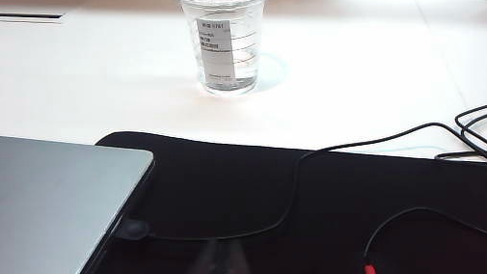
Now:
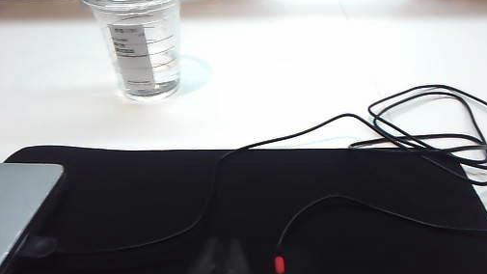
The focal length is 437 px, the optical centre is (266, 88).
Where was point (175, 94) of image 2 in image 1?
[251, 90]
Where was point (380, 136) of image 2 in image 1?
[470, 149]
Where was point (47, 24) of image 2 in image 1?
[129, 16]
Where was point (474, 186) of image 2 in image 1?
out of view
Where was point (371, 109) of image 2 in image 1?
[458, 120]
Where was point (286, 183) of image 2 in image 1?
[370, 190]
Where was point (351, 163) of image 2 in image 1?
[438, 175]
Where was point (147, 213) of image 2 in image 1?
[231, 207]
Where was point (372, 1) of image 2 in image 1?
[453, 6]
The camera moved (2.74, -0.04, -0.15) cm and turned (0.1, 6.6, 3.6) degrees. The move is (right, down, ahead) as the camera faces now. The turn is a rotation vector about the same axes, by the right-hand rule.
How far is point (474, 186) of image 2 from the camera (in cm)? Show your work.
In image 1: out of view, so can't triangulate
Depth ≈ 32.6 cm
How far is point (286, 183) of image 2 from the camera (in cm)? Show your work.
In image 1: (370, 190)
Lens distortion: small
With the camera's turn undone = (370, 190) rotated by (-0.1, -6.6, -3.6) degrees = (324, 184)
Disparity in x = 324 − 286 = 38 px
Pixels from centre = 324 − 266 = 58 px
Depth = (focal length × move right − pixels from centre × move ahead) / disparity = (437 × 2.74 − 58 × (-0.15)) / 38 = (1197.38 − (-8.7)) / 38 = 1206.08 / 38 = 31.7 cm
